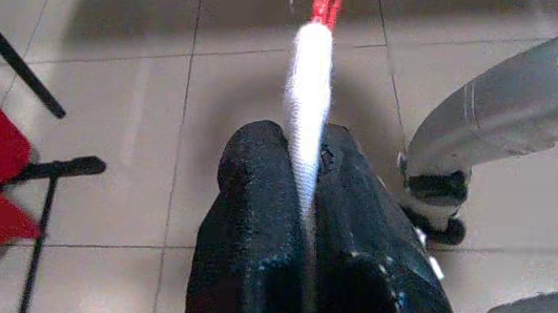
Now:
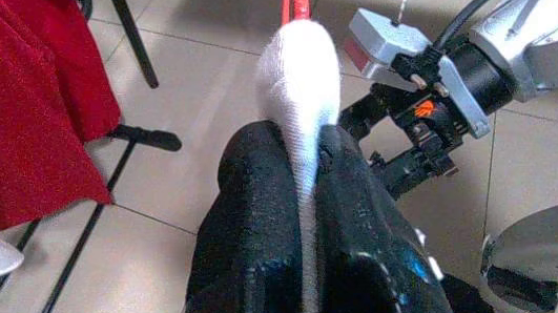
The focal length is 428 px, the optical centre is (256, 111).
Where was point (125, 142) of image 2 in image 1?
[46, 178]
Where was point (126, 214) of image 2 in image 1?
[68, 251]
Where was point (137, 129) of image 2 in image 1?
[55, 163]
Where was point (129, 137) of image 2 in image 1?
[49, 172]
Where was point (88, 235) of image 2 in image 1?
[33, 285]
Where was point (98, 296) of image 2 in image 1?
out of view
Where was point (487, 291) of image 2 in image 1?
[416, 203]
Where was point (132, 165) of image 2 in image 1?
[60, 199]
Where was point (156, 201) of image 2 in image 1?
[95, 227]
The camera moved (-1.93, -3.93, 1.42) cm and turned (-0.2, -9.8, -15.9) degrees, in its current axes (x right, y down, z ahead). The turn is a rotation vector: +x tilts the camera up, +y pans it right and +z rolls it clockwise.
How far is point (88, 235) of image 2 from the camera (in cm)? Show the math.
In image 1: (33, 285)
Lens distortion: small
Without the rotation = (33, 285) rotated by (0.2, 9.8, 15.9) degrees = (84, 217)
Shift in y = 217 − 235 = -18 px
Pixels from centre = 217 − 111 = 106 px
Depth = (focal length × move down − pixels from centre × move ahead) / shift = (428 × (-3.93) − 106 × 1.42) / (-18) = (-1682.04 − 150.52) / (-18) = -1832.56 / (-18) = 101.8 cm
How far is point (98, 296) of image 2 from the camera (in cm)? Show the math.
In image 1: out of view, so can't triangulate
Depth ≈ 92.5 cm
